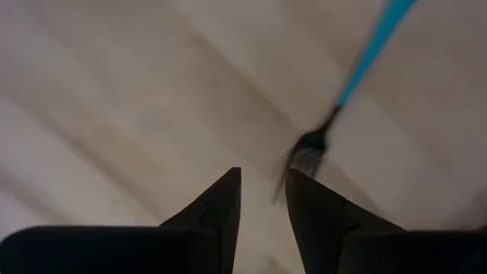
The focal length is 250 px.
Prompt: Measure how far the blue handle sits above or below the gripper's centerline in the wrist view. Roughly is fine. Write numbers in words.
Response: Seven centimetres up.

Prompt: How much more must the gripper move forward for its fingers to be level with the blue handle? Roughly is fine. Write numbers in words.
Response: Seven centimetres.

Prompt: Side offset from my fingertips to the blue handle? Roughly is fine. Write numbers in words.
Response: Eight centimetres right.

